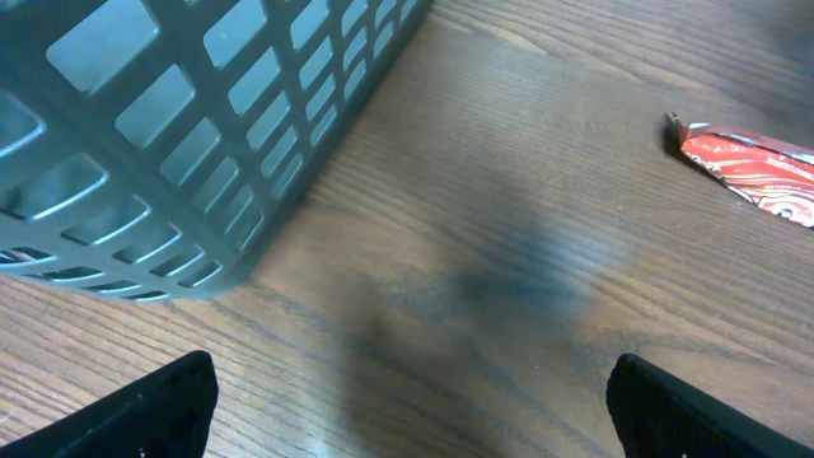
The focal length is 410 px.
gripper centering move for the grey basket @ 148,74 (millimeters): left 65, up 62
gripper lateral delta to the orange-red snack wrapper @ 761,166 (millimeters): right 212
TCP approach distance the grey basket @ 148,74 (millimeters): 38
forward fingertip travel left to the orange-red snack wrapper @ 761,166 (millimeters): 168
